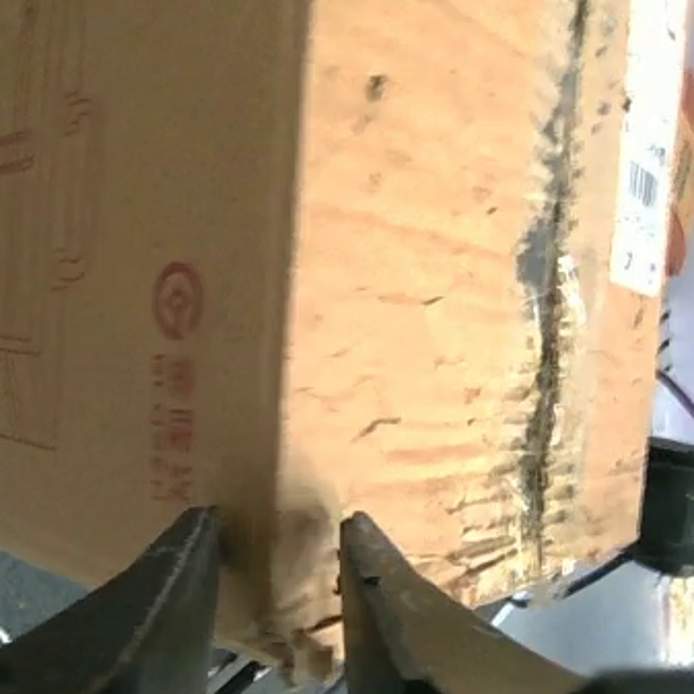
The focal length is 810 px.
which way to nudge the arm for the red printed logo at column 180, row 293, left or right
Left.
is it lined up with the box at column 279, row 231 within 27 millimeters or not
No.
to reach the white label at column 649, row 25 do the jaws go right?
Yes.
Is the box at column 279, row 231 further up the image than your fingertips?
Yes.
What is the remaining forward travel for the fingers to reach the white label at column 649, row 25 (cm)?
Approximately 15.4 centimeters.
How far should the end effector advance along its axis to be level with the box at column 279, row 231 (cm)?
Approximately 3.2 centimeters.
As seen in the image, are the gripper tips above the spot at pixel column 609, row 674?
Yes.
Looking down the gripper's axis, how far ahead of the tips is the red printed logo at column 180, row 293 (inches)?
Approximately 1.4 inches.
